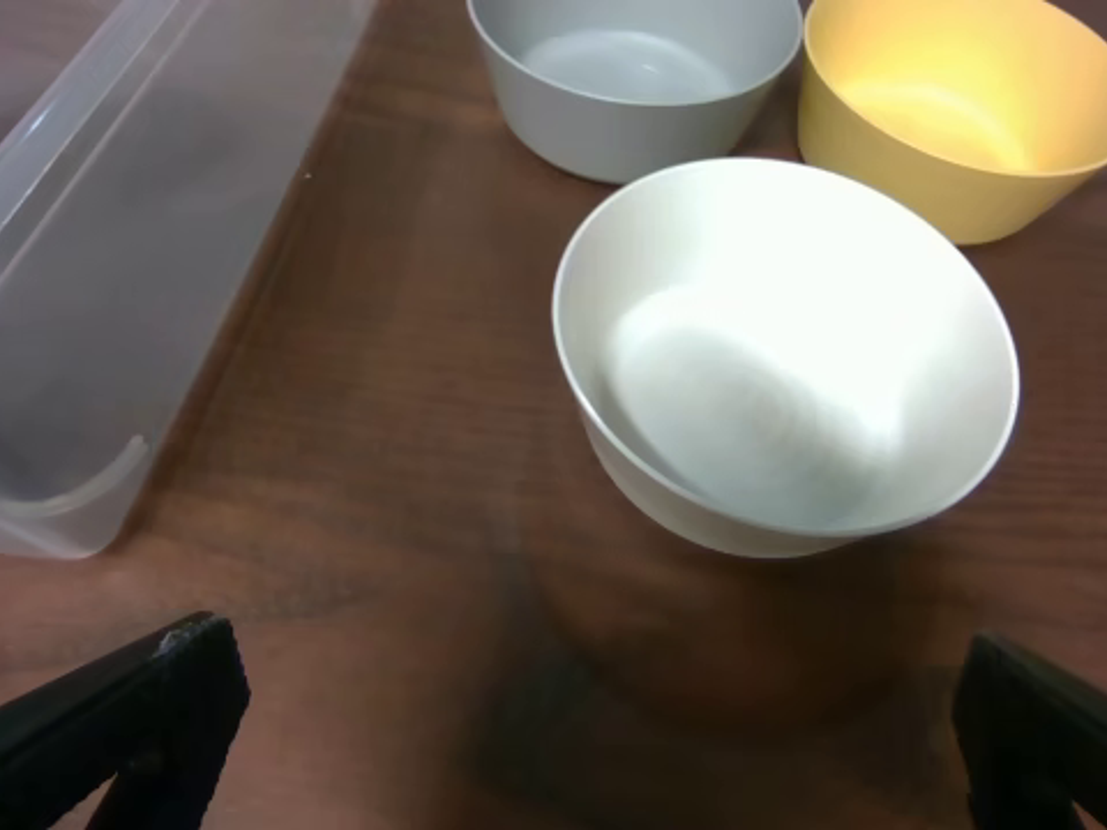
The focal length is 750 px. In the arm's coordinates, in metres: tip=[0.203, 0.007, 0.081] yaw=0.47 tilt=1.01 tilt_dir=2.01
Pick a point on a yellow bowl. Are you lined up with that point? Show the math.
Yellow bowl: pixel (972, 100)
Going straight down, the gripper lands at: (567, 782)
Offset right in the image ≈ 0.160 m
Offset up in the image ≈ 0.256 m
Image right, in the arm's axes = (cos(yaw), sin(yaw)) = (cos(0.47), sin(0.47)) = (0.892, 0.453)
Image up, in the arm's axes = (-sin(yaw), cos(yaw)) = (-0.453, 0.892)
Move = offset right × image right + offset up × image up = 0.160 × (0.892, 0.453) + 0.256 × (-0.453, 0.892) = (0.027, 0.301) m
Target = tip + move = (0.203, 0.007) + (0.027, 0.301) = (0.230, 0.308) m
Distance to move = √(0.027² + 0.301²) = 0.302 m
Lined up (within 0.02 m)? 0.302 ≥ 0.02, so no
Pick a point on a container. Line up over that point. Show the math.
Container: pixel (84, 130)
Going straight down, the gripper lands at: (567, 782)
Offset right in the image ≈ -0.102 m
Offset up in the image ≈ 0.104 m
Image right, in the arm's axes = (cos(yaw), sin(yaw)) = (cos(0.47), sin(0.47)) = (0.892, 0.453)
Image up, in the arm's axes = (-sin(yaw), cos(yaw)) = (-0.453, 0.892)
Move = offset right × image right + offset up × image up = -0.102 × (0.892, 0.453) + 0.104 × (-0.453, 0.892) = (-0.138, 0.047) m
Target = tip + move = (0.203, 0.007) + (-0.138, 0.047) = (0.065, 0.054) m
Distance to move = √((-0.138)² + 0.047²) = 0.146 m
Already lined up (within 0.02 m)? 0.146 ≥ 0.02, so no
